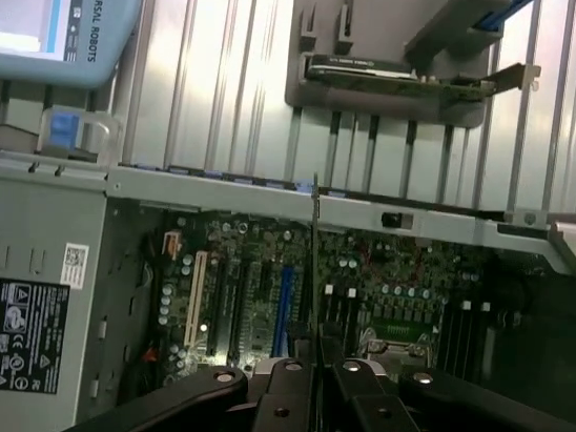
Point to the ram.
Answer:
(316, 235)

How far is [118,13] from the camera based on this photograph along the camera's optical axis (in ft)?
1.174

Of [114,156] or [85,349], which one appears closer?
[85,349]

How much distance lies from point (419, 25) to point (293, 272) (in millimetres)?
279

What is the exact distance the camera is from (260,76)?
0.411 meters

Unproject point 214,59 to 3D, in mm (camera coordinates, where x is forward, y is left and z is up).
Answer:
(407, 72, 155)

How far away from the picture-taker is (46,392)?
243mm

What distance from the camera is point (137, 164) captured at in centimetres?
40.0

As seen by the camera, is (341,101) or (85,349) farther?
(341,101)

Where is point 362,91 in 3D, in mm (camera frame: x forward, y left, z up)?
(385, -70, 117)

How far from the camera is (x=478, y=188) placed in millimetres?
432

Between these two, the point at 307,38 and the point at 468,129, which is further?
the point at 468,129

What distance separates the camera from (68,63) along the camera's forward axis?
14.12 inches

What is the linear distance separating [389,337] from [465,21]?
290 millimetres

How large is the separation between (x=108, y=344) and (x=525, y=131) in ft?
1.462

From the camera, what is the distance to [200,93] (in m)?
0.406

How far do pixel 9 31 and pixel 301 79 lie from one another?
25.9 cm

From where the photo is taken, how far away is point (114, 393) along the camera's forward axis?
31.2cm
